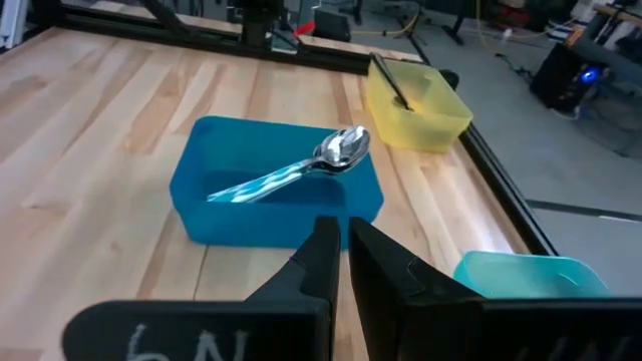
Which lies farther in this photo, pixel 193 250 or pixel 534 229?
pixel 534 229

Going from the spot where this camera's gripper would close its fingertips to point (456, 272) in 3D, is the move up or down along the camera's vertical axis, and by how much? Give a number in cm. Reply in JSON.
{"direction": "down", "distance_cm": 6.0}

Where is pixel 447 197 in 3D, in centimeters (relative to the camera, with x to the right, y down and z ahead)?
(16.8, 2.3, 42.5)

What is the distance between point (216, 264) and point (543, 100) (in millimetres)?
3758

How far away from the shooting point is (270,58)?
2.121 ft

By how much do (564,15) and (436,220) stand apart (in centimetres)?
589.8

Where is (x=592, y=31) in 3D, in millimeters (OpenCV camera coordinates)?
(2744, -1481, 3245)

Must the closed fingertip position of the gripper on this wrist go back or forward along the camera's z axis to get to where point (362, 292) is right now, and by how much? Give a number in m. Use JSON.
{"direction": "back", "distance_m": 0.022}

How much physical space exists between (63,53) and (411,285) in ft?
2.204

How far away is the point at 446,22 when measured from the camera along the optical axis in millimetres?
4512

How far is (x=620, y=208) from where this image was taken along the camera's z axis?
2012 mm

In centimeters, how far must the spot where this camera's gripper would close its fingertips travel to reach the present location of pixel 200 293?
20.8

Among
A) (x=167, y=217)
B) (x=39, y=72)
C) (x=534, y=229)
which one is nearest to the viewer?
(x=167, y=217)

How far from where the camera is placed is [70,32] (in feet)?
1.925

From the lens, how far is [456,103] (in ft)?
1.702

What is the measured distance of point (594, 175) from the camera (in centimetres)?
225.4

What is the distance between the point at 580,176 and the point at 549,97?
1226 millimetres

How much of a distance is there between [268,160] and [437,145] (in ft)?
0.862

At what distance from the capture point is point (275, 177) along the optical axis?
1.086 feet

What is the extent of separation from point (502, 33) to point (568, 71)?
6.583 ft

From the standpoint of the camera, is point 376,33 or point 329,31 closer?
point 329,31

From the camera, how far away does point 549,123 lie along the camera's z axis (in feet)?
9.191

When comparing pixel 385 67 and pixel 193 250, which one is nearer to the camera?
pixel 193 250

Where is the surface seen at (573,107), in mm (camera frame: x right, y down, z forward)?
(2384, -670, 3028)

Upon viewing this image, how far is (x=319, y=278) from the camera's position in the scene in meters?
0.065

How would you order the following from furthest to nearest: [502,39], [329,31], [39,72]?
[502,39], [329,31], [39,72]

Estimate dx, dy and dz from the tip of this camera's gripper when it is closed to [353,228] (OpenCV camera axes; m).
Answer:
(0.000, -0.004, -0.011)
